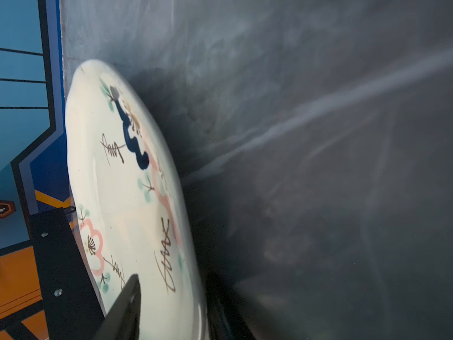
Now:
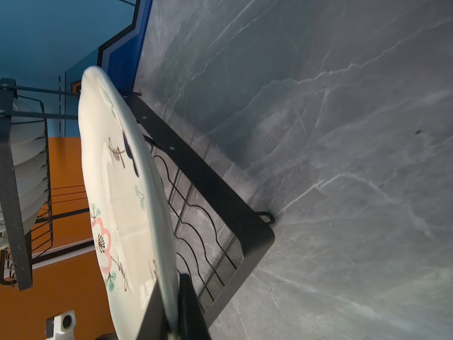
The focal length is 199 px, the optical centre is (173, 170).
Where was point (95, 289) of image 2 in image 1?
out of view
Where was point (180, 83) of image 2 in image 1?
hidden
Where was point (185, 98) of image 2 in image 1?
hidden
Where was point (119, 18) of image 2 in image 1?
[30, 126]
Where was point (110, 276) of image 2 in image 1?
moved
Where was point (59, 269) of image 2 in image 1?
out of view
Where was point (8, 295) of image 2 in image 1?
out of view
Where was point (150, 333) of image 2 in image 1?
on the gripper
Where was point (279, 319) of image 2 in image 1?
out of view
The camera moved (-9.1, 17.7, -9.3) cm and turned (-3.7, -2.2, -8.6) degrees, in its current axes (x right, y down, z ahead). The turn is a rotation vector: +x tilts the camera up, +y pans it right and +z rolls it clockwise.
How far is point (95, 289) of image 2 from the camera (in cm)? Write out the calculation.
Match in image 1: out of view, so can't triangulate
Estimated depth ≈ 87.2 cm
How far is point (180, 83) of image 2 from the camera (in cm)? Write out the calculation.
Match in image 1: hidden, so can't triangulate
Estimated depth ≈ 32.6 cm
